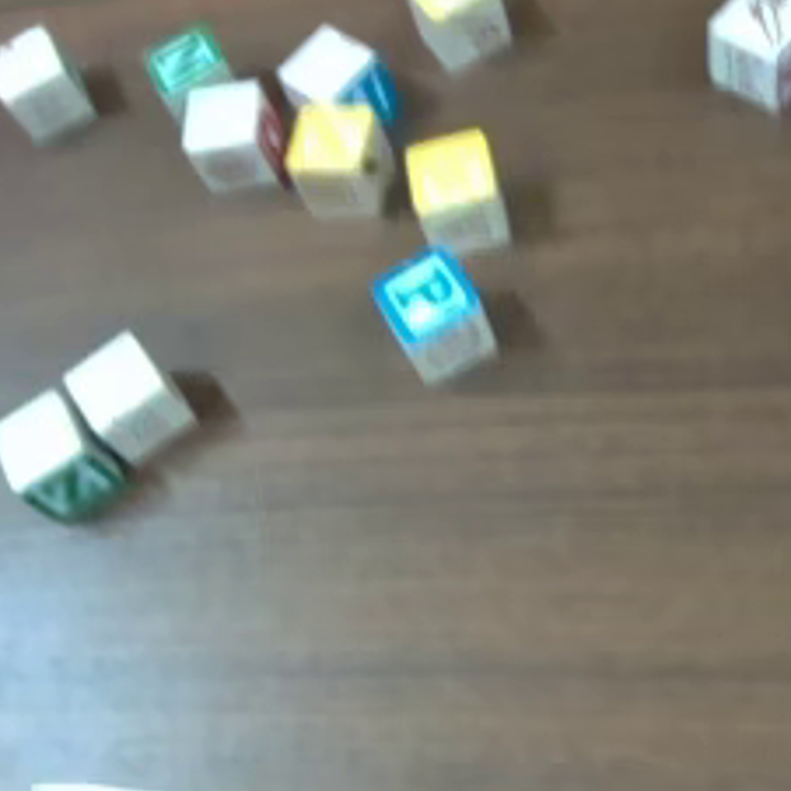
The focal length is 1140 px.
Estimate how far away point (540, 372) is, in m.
0.404
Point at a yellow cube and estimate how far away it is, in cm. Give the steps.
Position in the image: (453, 162)
Endpoints: (442, 136), (470, 248)
Size in the image = √((470 - 442)² + (248 - 136)²) = 115 px
True size ≈ 4.1 cm
Distance = focal length × true size / size in the image = 1140 × 4.1 / 115 = 40.6 cm
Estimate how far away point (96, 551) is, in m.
0.416
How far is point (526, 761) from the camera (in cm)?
35.0
